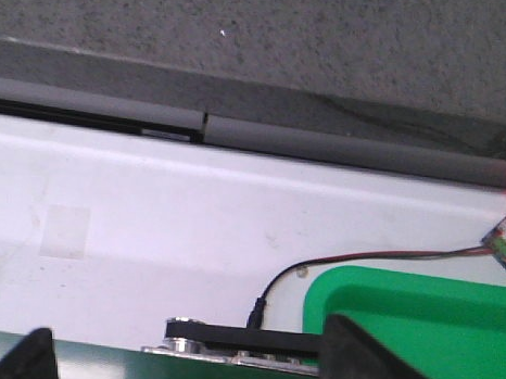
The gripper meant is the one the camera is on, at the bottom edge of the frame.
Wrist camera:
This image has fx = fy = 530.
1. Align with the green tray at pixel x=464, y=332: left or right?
Right
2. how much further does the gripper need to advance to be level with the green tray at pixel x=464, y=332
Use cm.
22.2 centimeters
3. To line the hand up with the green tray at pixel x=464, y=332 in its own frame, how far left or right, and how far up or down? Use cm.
18.7 centimeters right, 13.4 centimeters down
